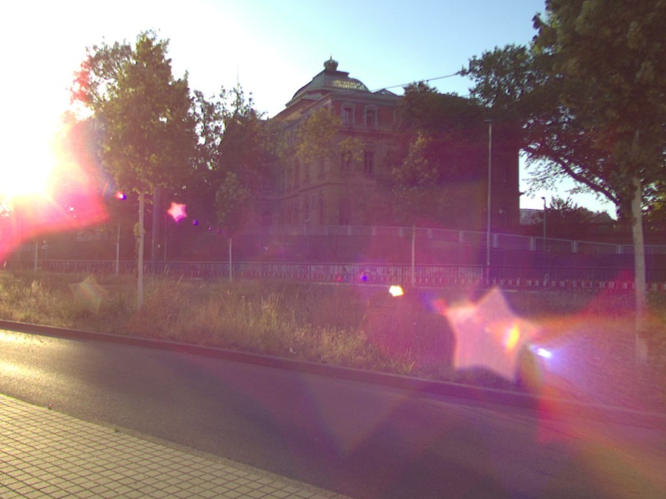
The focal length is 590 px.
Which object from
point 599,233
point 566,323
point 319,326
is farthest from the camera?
point 599,233

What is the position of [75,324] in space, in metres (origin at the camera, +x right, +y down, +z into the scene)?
(-5.44, 1.55, 11.93)

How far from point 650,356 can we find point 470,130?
147 feet

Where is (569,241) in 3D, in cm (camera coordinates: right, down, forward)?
(1530, -56, 4198)

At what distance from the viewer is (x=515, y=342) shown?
880 cm

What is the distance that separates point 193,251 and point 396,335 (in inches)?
1797

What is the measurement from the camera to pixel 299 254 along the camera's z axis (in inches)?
1865

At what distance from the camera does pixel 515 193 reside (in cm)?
7693

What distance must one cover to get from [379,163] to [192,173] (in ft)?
186

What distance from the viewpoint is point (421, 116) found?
56.5 metres

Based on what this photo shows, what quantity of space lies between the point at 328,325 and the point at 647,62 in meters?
5.65

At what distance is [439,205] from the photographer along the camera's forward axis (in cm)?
2506

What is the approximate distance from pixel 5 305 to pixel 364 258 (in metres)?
30.8

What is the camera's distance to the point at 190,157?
1429cm

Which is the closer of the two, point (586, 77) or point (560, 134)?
point (586, 77)

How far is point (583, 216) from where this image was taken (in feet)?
164

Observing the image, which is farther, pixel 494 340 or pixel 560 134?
pixel 560 134

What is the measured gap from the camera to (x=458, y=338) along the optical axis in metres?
9.35

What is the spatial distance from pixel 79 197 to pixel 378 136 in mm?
33782

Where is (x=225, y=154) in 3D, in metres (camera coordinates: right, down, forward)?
(-9.87, -8.48, 53.28)

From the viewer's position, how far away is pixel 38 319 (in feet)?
41.2

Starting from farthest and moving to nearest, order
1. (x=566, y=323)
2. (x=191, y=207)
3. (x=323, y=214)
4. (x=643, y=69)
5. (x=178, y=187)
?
(x=323, y=214) > (x=191, y=207) > (x=178, y=187) > (x=566, y=323) > (x=643, y=69)
